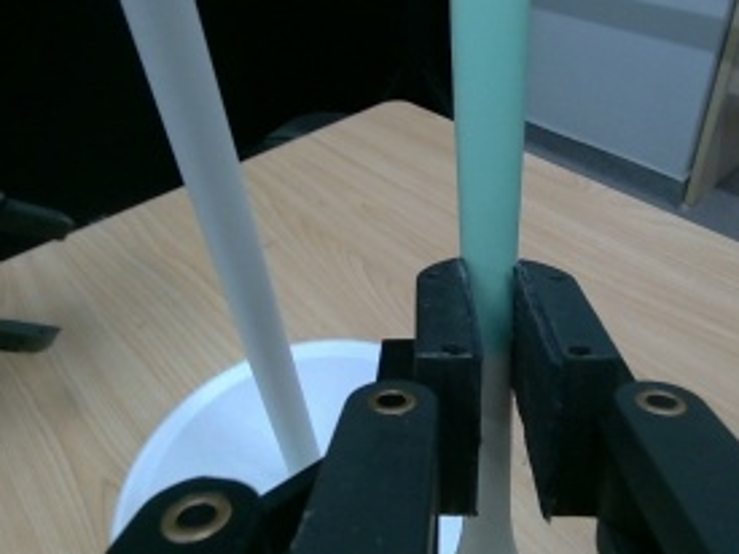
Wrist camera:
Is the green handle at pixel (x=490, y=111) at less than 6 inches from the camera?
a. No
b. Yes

b

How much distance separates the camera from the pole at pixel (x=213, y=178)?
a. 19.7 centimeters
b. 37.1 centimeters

a

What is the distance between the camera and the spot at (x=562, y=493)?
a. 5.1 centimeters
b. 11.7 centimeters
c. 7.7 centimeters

c

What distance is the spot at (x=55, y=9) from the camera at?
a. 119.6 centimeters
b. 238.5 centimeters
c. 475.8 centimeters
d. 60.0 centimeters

a

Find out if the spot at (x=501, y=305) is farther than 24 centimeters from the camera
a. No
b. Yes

a

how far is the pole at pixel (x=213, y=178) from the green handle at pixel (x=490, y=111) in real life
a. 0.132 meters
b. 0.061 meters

a

